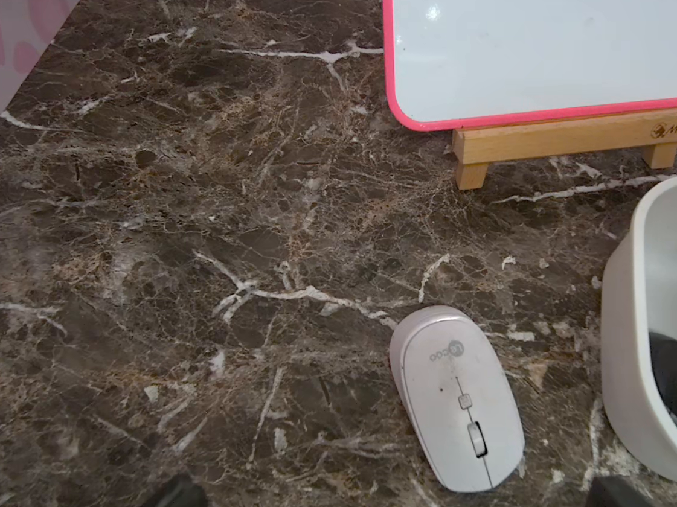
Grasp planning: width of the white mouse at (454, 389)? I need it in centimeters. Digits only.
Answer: 5.6
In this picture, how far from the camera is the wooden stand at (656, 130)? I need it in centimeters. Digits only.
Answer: 26.7
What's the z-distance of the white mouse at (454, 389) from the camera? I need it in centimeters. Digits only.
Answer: 21.7
